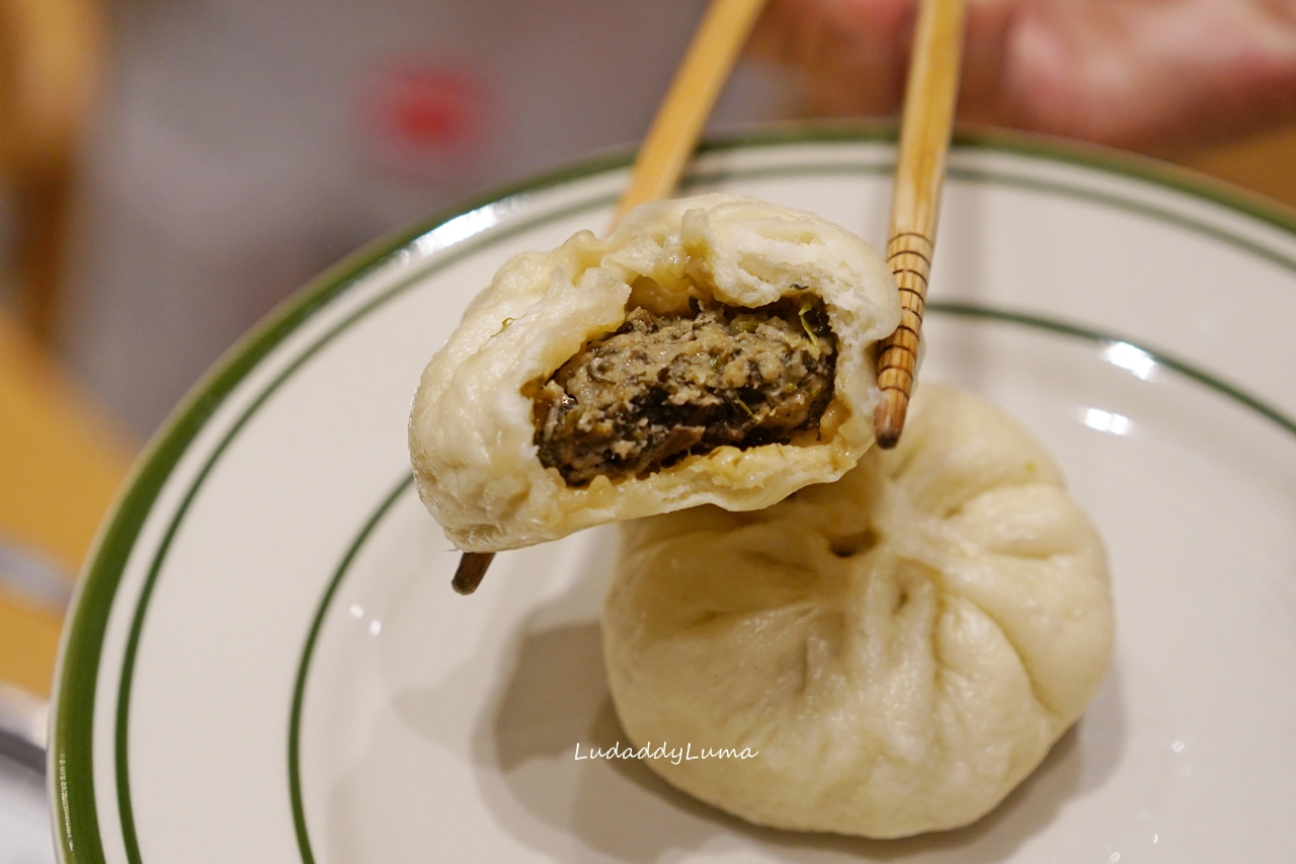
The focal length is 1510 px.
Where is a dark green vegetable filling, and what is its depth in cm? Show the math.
Position in the image: (685, 388)
Edge pixels: (536, 433), (836, 346)
Span in the image = √((836 − 536)² + (433 − 346)²) = 312 px
Real span ≈ 4.1 cm
Distance from the camera = focal length × real span ÷ span in the image = 1510 × 4.1 ÷ 312 = 19.8 cm
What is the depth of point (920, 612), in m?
0.225
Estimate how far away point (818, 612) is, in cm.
22.6
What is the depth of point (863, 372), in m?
0.195
